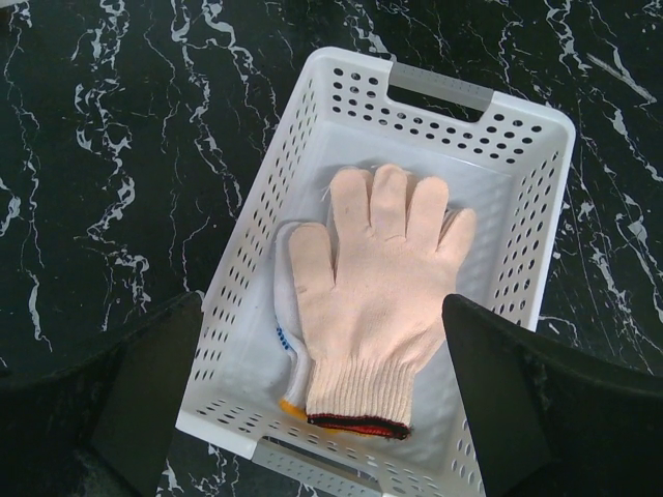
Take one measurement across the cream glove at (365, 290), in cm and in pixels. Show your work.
Physical size ≈ 21.1 cm
Edges: (327, 426), (401, 169)
Size in pixels = √((401 − 327)² + (426 − 169)²) = 267 px
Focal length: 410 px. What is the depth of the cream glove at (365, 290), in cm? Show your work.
Distance = focal length × physical size / size in pixels = 410 × 21.1 / 267 = 32.4 cm
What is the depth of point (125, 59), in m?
0.42
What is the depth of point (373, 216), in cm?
33.1
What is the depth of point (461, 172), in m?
0.38
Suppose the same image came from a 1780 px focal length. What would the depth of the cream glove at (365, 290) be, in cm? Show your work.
Distance = focal length × physical size / size in pixels = 1780 × 21.1 / 267 = 140.7 cm
